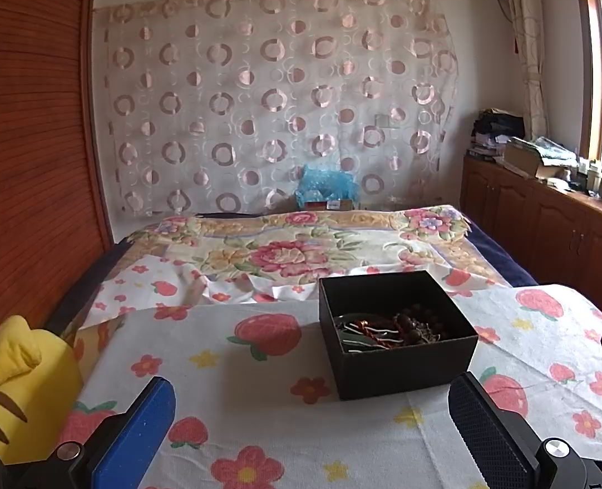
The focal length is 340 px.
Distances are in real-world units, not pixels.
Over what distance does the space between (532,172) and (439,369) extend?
1.722m

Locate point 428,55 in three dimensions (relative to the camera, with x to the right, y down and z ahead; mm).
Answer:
(801, -1242, 1864)

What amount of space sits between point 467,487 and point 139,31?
242.1cm

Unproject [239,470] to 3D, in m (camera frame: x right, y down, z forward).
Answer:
(-0.048, 0.168, 0.213)

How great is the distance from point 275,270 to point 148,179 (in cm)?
141.7

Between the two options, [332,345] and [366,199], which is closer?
[332,345]

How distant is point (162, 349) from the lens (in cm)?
34.6

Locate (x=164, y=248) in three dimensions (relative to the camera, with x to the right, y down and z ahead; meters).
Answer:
(-0.494, 0.006, 1.177)

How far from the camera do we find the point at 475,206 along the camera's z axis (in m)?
2.083

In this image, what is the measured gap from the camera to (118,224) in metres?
2.134

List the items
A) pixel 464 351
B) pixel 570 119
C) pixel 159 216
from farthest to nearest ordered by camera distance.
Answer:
pixel 159 216, pixel 570 119, pixel 464 351

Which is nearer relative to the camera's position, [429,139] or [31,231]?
[31,231]

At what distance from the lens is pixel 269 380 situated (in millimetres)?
304

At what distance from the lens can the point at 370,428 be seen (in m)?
0.247

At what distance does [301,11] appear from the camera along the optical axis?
1.741 m

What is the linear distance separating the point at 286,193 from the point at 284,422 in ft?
6.561

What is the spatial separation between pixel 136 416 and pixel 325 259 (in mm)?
1102

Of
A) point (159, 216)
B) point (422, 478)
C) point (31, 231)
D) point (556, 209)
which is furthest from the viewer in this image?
point (159, 216)

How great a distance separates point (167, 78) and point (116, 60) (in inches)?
15.52

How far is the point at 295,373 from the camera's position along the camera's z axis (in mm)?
313

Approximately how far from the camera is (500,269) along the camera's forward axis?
1.065 meters

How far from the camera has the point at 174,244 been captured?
3.996 feet

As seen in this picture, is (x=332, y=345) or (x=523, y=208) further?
(x=523, y=208)
